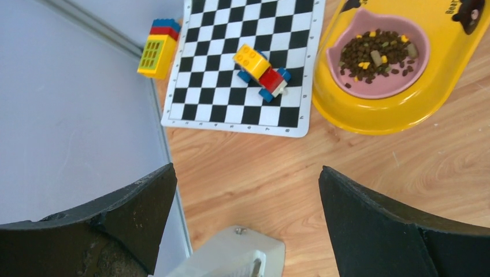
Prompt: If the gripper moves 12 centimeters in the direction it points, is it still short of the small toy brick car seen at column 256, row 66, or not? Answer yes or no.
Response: Yes.

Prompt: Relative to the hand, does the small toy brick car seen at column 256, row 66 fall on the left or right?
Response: Right.

